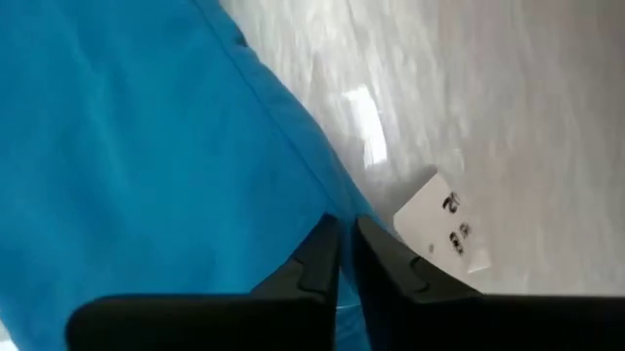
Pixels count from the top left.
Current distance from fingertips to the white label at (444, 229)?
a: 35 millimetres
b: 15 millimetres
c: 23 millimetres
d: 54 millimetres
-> d
